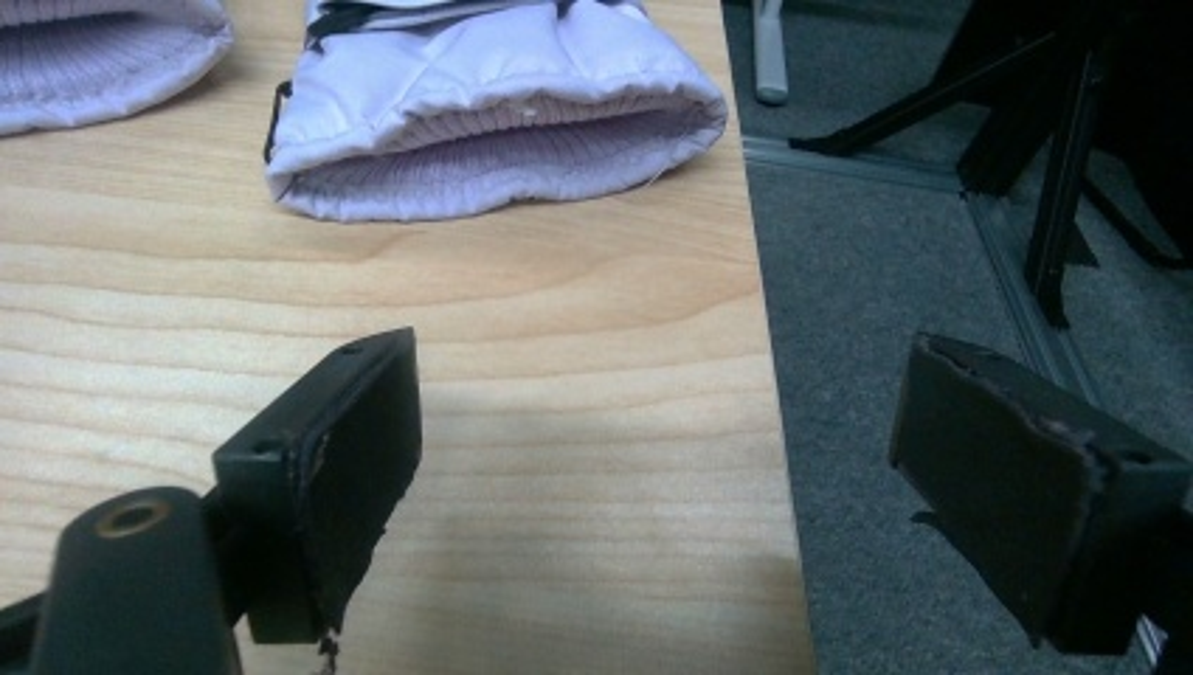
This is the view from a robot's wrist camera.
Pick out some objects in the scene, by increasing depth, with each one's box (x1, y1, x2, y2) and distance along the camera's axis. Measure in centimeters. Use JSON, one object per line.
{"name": "lavender quilted glove", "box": [267, 0, 726, 222], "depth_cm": 14.1}
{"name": "lavender quilted glove", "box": [0, 0, 234, 135], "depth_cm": 16.7}
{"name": "black metal stand", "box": [788, 0, 1125, 329], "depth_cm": 104.1}

